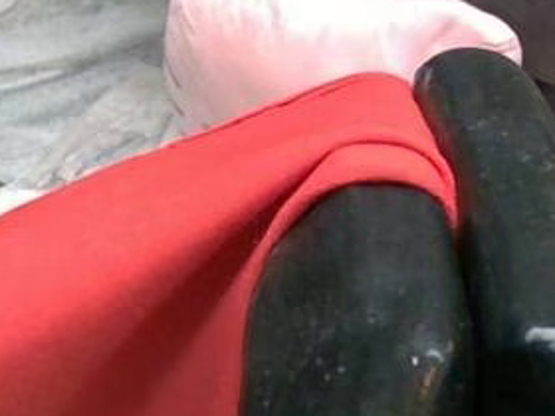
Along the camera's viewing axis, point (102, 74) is 117.2 centimetres out.
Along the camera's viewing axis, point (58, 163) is 108.6 centimetres out.
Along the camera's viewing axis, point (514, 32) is 72.6 centimetres out.
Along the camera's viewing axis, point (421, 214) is 6.3 centimetres out.
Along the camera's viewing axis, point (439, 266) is 6.1 centimetres out.
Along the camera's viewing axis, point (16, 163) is 109.6 centimetres out.
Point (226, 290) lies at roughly 8.0 centimetres from the camera.
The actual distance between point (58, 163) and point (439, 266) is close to 107.1 centimetres.
